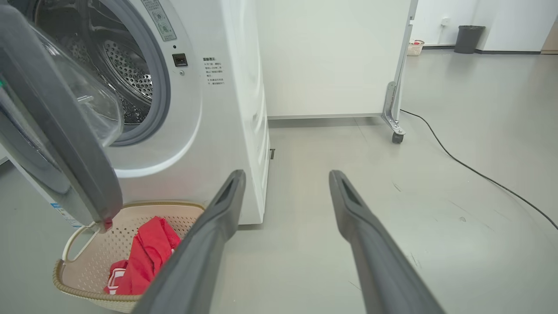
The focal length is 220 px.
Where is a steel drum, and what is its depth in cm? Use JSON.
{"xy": [126, 65], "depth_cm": 67.4}
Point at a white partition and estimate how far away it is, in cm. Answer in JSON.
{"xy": [340, 57], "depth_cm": 86.8}
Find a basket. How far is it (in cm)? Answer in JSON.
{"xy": [79, 292], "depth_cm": 33.9}
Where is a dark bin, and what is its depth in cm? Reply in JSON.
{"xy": [468, 39], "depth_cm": 222.9}
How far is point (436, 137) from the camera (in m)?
0.936
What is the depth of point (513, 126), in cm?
96.3
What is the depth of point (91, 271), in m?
0.439
